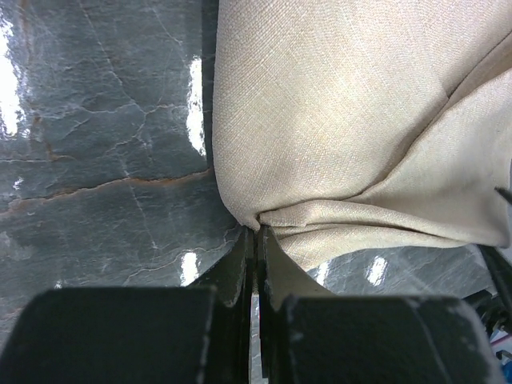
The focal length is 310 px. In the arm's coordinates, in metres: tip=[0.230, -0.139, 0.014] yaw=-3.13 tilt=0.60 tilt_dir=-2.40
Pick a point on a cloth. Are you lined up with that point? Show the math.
Cloth: pixel (363, 112)
Spot straight below the gripper: (251, 226)
Offset right in the image ≈ 0.058 m
Offset up in the image ≈ 0.050 m
Image right, in the arm's axes = (cos(yaw), sin(yaw)) = (cos(-3.13), sin(-3.13)) = (-1.000, -0.012)
Image up, in the arm's axes = (-sin(yaw), cos(yaw)) = (0.012, -1.000)
Move = offset right × image right + offset up × image up = 0.058 × (-1.000, -0.012) + 0.050 × (0.012, -1.000) = (-0.057, -0.051) m
Goal = tip + move = (0.230, -0.139) + (-0.057, -0.051) = (0.173, -0.190) m
Distance to move = √((-0.057)² + (-0.051)²) = 0.076 m
Lined up (within 0.02 m)? 0.076 ≥ 0.02, so no
